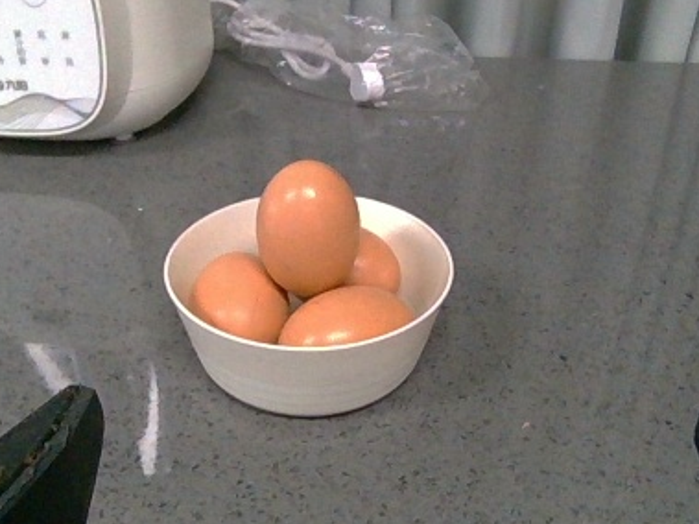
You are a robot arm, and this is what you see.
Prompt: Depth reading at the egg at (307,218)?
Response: It's about 11.1 inches away.

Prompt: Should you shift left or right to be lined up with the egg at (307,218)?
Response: Left.

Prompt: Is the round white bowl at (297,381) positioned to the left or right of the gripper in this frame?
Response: For the round white bowl at (297,381), it's left.

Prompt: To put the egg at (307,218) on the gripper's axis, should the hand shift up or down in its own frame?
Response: For pointing at the egg at (307,218), the required vertical shift in gripper coordinates is down.

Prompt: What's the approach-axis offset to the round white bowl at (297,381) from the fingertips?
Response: Still 5.2 inches.

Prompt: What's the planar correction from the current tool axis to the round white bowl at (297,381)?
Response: The gripper should go 0.7 inches left and 4.3 inches down.

